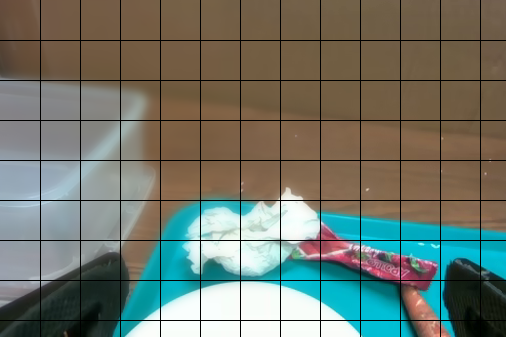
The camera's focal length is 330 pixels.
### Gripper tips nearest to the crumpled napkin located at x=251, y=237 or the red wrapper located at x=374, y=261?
the crumpled napkin

